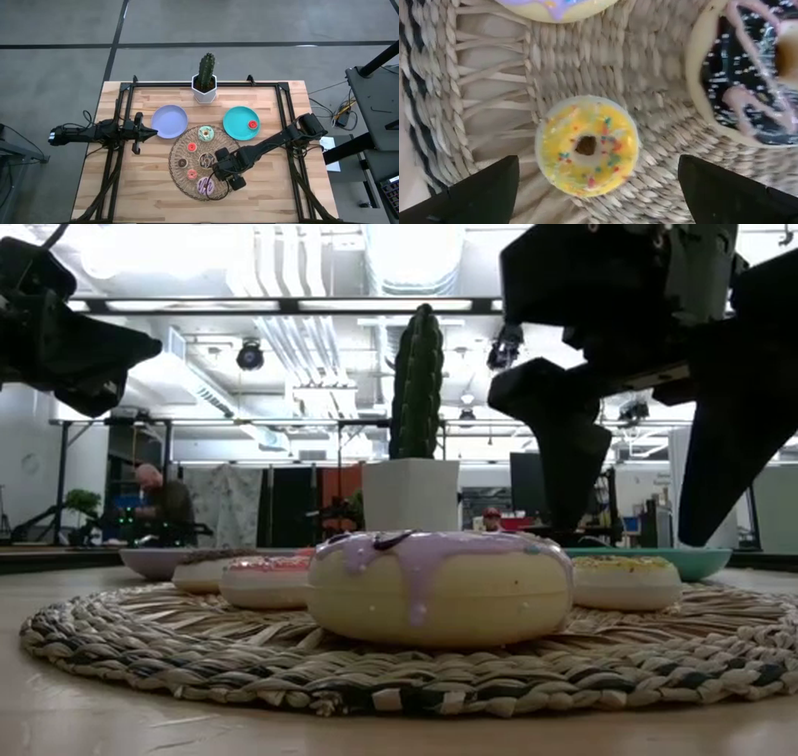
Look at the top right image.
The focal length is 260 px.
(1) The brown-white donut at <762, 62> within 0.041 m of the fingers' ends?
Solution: No.
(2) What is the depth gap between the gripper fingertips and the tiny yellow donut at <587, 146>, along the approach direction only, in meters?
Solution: 0.015 m.
